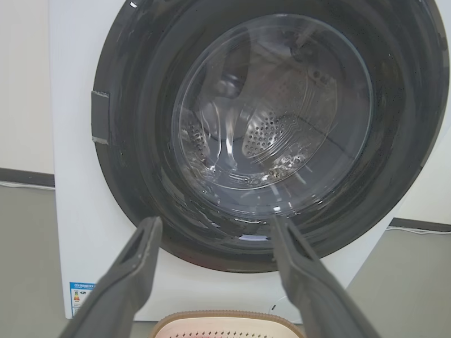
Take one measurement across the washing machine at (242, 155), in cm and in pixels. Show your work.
Physical size: about 54.8 cm
Endpoints: (55, 155), (433, 155)
Apparent size = 433 - 55 = 378 px
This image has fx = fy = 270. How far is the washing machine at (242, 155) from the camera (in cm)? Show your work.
Distance = focal length * physical size / apparent size = 270 * 54.8 / 378 = 39.1 cm
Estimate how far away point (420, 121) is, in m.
0.379
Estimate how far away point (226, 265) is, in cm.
47.6
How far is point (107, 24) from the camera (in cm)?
31.1
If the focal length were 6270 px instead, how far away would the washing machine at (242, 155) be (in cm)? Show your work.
Distance = focal length * physical size / apparent size = 6270 * 54.8 / 378 = 909.0 cm
